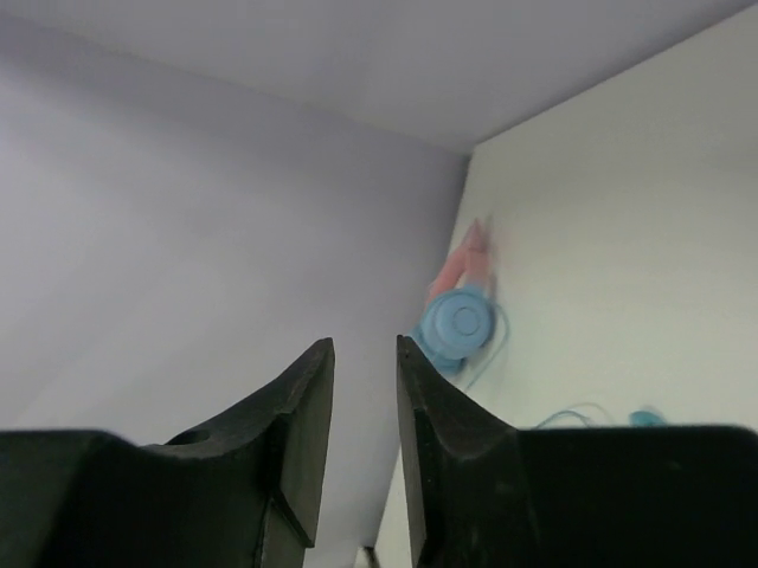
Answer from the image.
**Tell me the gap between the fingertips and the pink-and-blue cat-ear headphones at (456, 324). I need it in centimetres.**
40.2 cm.

